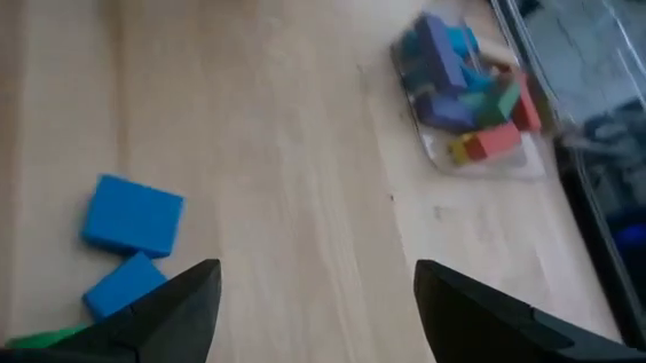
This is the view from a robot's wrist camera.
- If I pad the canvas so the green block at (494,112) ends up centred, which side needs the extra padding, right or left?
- right
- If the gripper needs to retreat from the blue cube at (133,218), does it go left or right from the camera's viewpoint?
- right
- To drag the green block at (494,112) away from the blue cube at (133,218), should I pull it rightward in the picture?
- yes
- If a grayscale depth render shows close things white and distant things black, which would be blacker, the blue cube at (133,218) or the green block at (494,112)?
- the green block
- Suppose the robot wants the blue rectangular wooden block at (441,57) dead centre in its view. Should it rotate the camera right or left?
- right
